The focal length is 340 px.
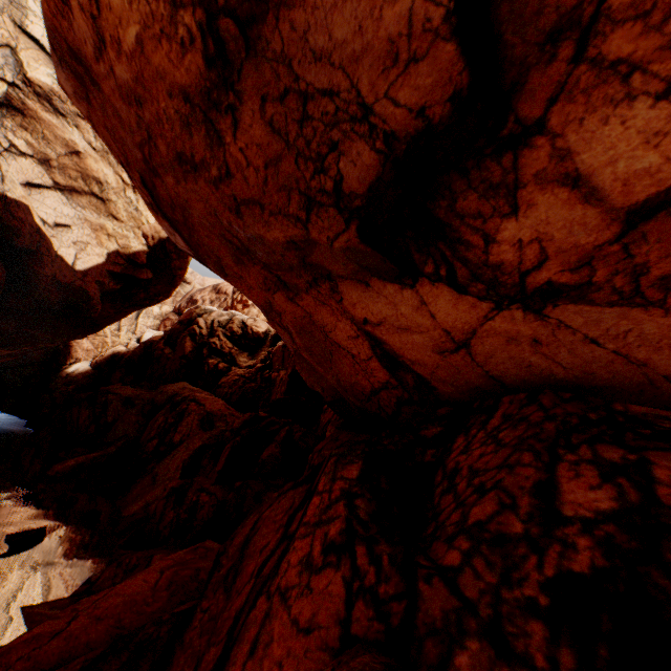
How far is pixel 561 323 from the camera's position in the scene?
209 inches

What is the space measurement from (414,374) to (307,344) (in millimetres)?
3691

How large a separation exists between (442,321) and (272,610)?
530 centimetres

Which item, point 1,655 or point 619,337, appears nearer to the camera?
point 619,337

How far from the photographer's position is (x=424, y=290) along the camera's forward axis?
645 centimetres

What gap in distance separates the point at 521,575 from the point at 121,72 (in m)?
10.00

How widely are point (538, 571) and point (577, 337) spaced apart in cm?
369

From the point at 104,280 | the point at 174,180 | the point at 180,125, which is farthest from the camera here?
the point at 104,280

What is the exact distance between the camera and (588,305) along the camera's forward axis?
496 cm

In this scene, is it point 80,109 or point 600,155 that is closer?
point 600,155

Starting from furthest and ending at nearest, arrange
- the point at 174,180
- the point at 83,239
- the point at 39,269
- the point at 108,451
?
the point at 108,451, the point at 83,239, the point at 39,269, the point at 174,180

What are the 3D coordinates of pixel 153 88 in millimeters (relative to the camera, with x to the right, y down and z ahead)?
(-3442, -4671, 6348)

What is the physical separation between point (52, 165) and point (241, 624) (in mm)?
23331

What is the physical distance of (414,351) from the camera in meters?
7.62

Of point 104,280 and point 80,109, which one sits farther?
point 104,280

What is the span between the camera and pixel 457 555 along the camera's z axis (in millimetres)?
3344

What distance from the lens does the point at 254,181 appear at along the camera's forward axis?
6504 millimetres

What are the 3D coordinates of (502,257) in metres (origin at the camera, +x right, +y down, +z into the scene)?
(2.55, -1.19, 5.12)

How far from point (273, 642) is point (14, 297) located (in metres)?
22.7

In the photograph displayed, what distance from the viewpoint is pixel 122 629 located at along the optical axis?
913 centimetres

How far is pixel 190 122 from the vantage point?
20.8 ft

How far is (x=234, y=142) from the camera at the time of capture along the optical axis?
20.4 ft

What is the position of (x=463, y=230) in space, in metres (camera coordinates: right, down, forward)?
(2.01, -1.65, 5.25)
